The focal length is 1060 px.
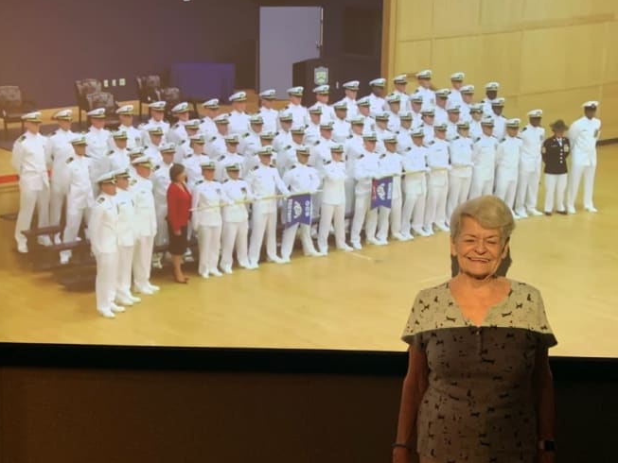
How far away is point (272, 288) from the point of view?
12.8 ft

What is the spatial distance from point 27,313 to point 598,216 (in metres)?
2.08

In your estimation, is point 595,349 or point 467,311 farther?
point 595,349

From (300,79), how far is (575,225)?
1.15 metres

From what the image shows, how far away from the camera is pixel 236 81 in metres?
3.80

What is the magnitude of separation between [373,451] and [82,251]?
1.28 m

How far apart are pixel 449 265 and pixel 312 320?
1.75 ft

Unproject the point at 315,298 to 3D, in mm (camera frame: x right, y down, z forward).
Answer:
(24, 244, 3869)

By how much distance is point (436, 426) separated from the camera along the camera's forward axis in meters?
2.57

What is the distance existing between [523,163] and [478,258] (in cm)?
142

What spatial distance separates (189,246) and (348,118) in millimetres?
769

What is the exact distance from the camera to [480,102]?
385 centimetres

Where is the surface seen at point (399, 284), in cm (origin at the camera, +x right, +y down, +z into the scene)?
(33, 20, 388)

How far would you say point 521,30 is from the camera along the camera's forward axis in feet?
12.4

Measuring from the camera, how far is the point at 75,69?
3.74 m

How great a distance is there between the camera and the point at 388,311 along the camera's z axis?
3814 millimetres

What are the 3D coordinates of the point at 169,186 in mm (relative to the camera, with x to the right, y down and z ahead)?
(-516, -167, 3928)

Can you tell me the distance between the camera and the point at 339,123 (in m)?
4.08

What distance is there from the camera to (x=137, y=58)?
3745 millimetres
